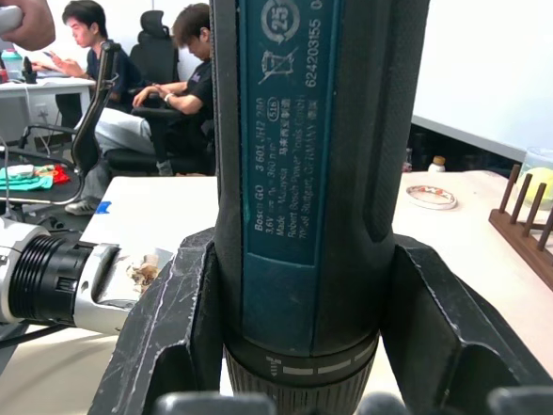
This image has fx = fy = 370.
Work out how far the point at (x=330, y=209) is from the camera's viewpoint. Report lengths in meters. Use a full sentence. The point at (x=330, y=209) sits 0.062 metres from the camera.
From this vantage point, how far off is the point at (x=129, y=367)? Report lengths in meters. Use a full sentence. The point at (x=129, y=367) sits 0.056 metres from the camera.
Taking 0.07 metres as the threshold, is the point at (x=373, y=7) beyond it from the camera? Write 1 for yes and 0 for no. 0
